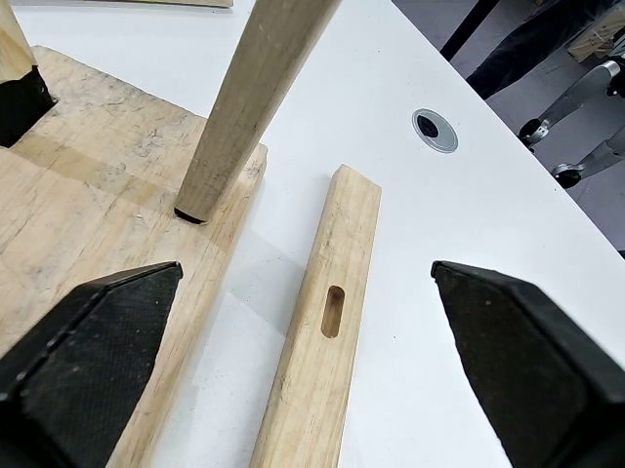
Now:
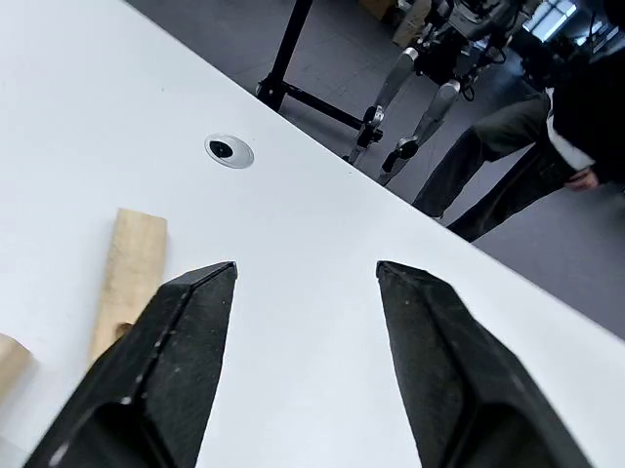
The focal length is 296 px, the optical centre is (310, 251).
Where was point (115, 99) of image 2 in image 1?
[339, 48]
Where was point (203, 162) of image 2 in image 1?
[408, 136]
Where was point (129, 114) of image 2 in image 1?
[349, 67]
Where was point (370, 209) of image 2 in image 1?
[571, 243]
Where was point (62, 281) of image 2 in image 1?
[278, 221]
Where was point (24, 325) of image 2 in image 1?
[243, 254]
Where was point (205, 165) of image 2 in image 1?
[410, 139]
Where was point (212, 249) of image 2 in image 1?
[408, 234]
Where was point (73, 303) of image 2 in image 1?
[284, 247]
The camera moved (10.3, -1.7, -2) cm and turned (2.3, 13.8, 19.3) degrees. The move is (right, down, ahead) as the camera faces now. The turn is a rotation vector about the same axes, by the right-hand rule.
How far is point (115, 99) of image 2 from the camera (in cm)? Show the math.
In image 1: (339, 48)
Lens distortion: small
Corrected for the turn = (339, 48) rotated by (-2.3, -13.8, -19.3) degrees = (201, 72)
Disparity in x = 201 − 115 = 86 px
Pixels from centre = 201 − 310 = -109 px
Depth = (focal length × move right − pixels from centre × move ahead) ÷ disparity = (296 × 10.3 − (-109) × (-2)) ÷ 86 = (3048.8 − 218) ÷ 86 = 2830.8 ÷ 86 = 32.9 cm
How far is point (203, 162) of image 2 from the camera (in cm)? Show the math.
In image 1: (408, 136)
Lens distortion: small
Corrected for the turn = (408, 136) rotated by (-2.3, -13.8, -19.3) degrees = (295, 140)
Disparity in x = 295 − 203 = 92 px
Pixels from centre = 295 − 310 = -15 px
Depth = (focal length × move right − pixels from centre × move ahead) ÷ disparity = (296 × 10.3 − (-15) × (-2)) ÷ 92 = (3048.8 − 30) ÷ 92 = 3018.8 ÷ 92 = 32.8 cm
